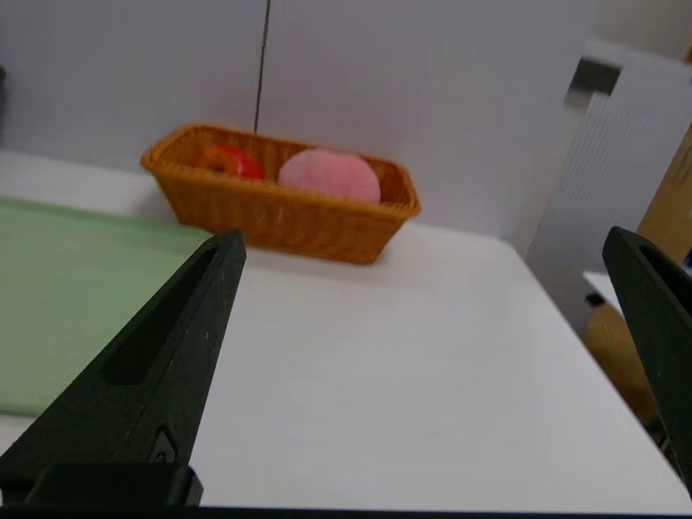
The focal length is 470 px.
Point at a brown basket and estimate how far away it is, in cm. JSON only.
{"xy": [293, 220], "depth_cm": 50.2}
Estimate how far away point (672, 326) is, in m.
0.10
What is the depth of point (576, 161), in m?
1.68
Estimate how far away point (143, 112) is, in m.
0.60
